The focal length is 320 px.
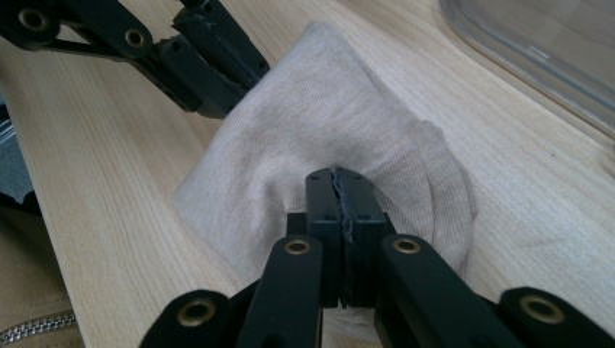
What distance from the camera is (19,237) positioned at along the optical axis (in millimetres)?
188

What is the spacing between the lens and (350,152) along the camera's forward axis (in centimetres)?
9.5

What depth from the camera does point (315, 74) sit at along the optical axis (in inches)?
3.70

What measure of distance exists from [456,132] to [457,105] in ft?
0.040

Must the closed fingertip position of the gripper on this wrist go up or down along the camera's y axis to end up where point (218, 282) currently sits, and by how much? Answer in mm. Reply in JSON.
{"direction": "down", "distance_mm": 33}

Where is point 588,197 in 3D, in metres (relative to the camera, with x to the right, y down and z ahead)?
(0.093, 0.008, 0.103)

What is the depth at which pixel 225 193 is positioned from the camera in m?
0.096

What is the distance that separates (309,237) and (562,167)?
97 millimetres

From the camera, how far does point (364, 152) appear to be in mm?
95

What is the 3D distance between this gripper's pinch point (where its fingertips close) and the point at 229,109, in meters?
0.048

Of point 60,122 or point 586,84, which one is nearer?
point 586,84

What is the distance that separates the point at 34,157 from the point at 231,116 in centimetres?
13.9

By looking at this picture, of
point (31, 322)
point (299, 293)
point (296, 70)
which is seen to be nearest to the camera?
point (299, 293)

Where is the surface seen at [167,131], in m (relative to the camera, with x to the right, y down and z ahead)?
(-0.067, -0.021, 0.151)

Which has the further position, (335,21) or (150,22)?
(150,22)

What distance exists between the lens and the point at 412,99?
128mm

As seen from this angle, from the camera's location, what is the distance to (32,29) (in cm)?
7.7

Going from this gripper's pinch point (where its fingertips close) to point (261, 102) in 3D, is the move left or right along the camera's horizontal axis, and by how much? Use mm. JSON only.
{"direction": "left", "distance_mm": 22}

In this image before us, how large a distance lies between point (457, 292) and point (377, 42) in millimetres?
119

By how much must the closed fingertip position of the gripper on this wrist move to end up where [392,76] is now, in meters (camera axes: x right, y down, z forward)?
(0.028, -0.050, 0.022)

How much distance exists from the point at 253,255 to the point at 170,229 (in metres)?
0.055

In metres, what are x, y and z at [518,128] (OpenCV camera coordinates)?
(0.078, -0.017, 0.115)

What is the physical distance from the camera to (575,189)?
0.343 ft

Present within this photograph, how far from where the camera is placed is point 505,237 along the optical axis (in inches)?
4.11

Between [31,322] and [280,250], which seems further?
[31,322]

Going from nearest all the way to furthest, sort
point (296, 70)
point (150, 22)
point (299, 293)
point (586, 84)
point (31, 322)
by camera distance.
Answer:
point (299, 293) → point (296, 70) → point (586, 84) → point (31, 322) → point (150, 22)

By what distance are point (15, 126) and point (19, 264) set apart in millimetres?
77
